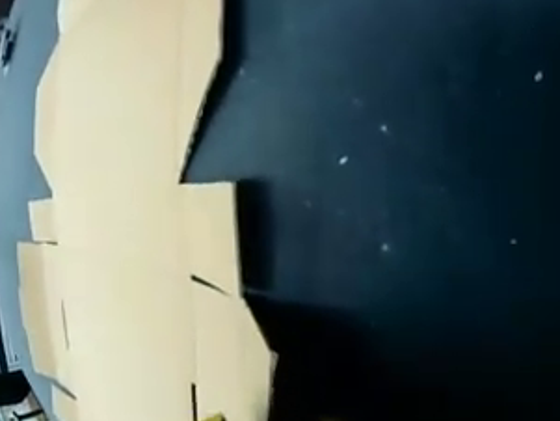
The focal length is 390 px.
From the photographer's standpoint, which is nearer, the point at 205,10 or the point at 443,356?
the point at 443,356

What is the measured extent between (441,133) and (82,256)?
0.23 meters

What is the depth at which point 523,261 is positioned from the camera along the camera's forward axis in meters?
0.07

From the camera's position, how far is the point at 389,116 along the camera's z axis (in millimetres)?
95

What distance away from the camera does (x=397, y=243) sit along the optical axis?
94 mm

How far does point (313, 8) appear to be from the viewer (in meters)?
0.11

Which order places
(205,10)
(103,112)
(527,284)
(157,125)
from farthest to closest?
1. (103,112)
2. (157,125)
3. (205,10)
4. (527,284)

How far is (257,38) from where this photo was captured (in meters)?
0.12

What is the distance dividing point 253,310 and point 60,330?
0.25m

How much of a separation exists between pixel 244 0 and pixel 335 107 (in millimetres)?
61

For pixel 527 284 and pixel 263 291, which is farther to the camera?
pixel 263 291

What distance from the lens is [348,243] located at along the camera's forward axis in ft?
0.34

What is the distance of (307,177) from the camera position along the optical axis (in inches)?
4.44

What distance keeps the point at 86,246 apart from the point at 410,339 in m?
0.21

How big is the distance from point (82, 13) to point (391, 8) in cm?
24.6

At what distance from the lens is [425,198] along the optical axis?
8.9 cm

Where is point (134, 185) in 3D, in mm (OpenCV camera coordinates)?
(-70, -14, 180)

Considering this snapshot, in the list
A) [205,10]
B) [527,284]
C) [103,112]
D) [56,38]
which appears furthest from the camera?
[56,38]

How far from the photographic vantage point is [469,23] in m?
0.08

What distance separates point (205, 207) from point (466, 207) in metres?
0.09

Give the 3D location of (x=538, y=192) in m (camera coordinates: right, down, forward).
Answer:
(0.055, -0.006, 0.071)

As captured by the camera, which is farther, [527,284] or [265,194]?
[265,194]

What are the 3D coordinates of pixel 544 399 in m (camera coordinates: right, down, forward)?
(0.061, 0.040, 0.066)
